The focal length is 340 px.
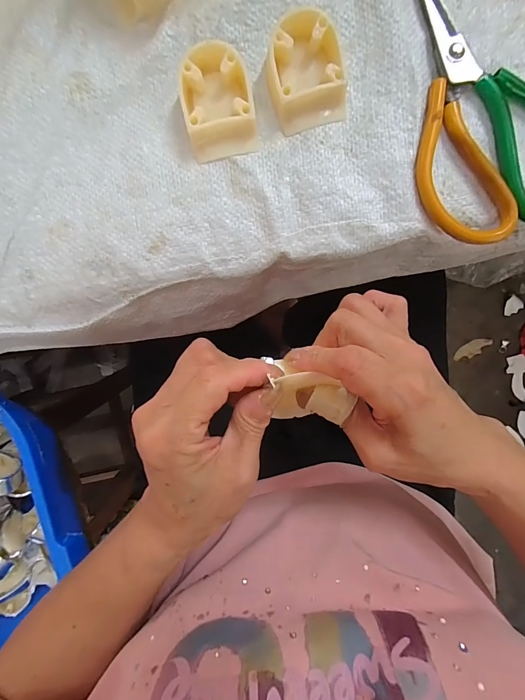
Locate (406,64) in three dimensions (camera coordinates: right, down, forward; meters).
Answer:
(0.095, -0.188, 0.224)

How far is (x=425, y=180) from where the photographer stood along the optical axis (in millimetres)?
226

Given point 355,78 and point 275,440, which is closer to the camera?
point 355,78

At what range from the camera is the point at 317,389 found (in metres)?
0.195

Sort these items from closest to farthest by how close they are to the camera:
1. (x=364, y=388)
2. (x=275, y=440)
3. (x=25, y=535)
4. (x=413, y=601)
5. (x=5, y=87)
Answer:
(x=364, y=388)
(x=413, y=601)
(x=5, y=87)
(x=275, y=440)
(x=25, y=535)

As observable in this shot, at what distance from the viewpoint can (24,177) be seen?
0.232 meters

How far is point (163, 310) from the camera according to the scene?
0.271 meters

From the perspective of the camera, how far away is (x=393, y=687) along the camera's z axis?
149 millimetres

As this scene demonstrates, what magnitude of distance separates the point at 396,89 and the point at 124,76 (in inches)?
7.25

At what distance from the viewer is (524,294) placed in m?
0.921

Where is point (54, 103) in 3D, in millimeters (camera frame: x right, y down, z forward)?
(-140, -166, 228)

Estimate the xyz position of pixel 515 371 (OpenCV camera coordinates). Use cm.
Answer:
(70.0, 5.9, 93.8)

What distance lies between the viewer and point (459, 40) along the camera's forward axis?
0.712 ft

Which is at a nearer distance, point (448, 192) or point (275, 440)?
point (448, 192)

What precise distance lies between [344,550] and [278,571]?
4.5 cm

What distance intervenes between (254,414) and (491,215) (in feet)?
0.702

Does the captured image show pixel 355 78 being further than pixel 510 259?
No

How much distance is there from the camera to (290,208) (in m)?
0.236

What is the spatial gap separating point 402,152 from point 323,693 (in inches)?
12.11

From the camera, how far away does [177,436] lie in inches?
6.10

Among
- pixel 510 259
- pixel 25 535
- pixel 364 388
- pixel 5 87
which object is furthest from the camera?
pixel 510 259

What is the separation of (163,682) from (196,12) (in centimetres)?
38.6

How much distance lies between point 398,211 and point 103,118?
214mm
